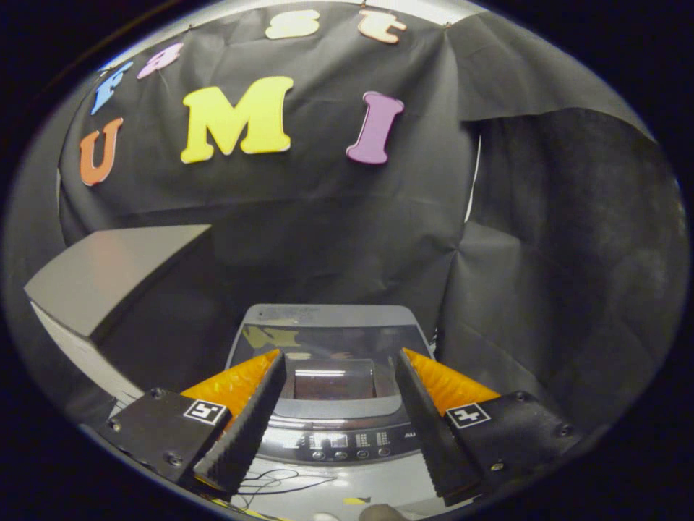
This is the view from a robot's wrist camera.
Where in the image do you see the control panel, and how far from the camera (in millimetres)? -> (349, 445), 270 mm
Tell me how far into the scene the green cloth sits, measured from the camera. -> Not in frame
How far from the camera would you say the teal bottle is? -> Not in frame
Locate the washing machine and estimate the distance from the camera (millimetres). -> (335, 318), 495 mm
camera to the black cloth wall at (327, 231) distance pls -> 824 mm
